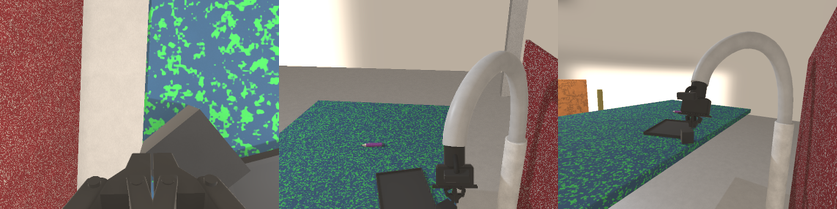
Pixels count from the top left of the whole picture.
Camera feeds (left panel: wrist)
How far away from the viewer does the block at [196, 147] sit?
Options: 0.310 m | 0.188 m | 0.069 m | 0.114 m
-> 0.114 m
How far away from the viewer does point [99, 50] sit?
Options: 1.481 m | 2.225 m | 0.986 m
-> 0.986 m
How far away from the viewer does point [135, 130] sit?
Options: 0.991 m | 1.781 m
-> 0.991 m
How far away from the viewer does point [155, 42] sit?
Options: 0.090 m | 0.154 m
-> 0.154 m
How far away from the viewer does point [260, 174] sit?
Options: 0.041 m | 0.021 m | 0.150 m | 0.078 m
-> 0.150 m
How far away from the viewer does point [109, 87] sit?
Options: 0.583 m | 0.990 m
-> 0.990 m
